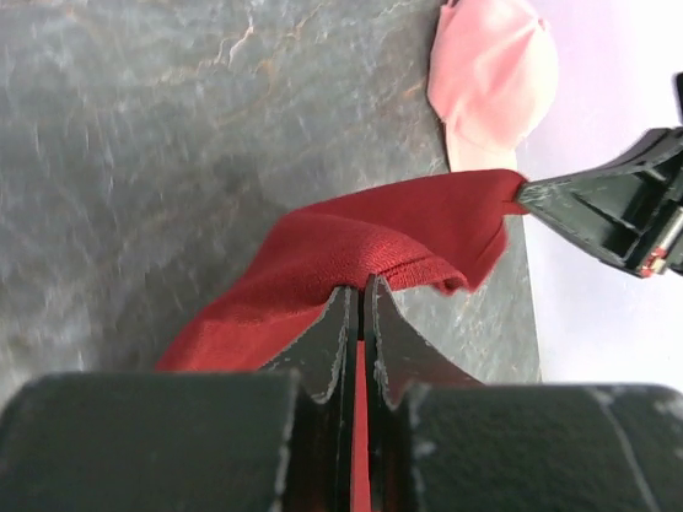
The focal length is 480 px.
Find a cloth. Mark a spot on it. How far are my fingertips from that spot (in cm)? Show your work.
Where the fingertips would meet: at (362, 285), depth ≈ 14.9 cm
Cloth: at (493, 64), depth ≈ 51.0 cm
Forward = object depth - fingertip depth = 51.0 - 14.9 = 36.1 cm
Right of the fingertips ≈ 13.5 cm
Down from the fingertips ≈ -19.0 cm
Straight-line distance = sqrt(forward^2 + right^2 + down^2) = sqrt(36.1^2 + 13.5^2 + (-19.0)^2) = 43.0 cm
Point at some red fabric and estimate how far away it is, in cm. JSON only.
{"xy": [433, 230], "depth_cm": 27.5}
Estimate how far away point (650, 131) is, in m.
0.340
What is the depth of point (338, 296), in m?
0.124
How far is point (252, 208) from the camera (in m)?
0.343
